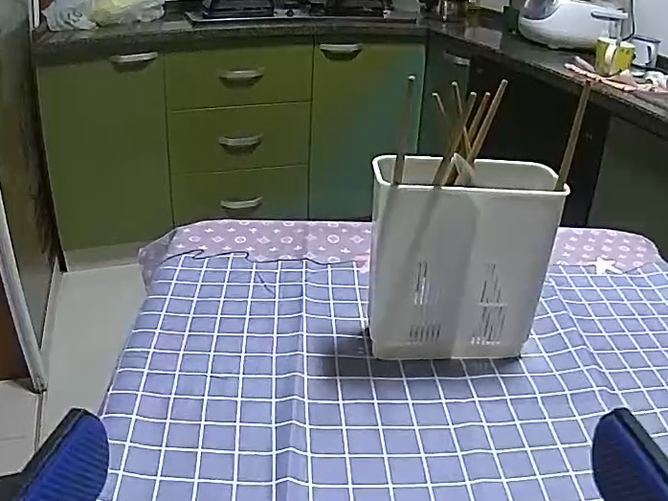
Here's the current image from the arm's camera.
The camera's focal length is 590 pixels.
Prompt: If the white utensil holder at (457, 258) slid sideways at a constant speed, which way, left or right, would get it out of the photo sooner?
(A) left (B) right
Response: B

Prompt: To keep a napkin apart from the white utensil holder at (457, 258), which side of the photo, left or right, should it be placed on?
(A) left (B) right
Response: A

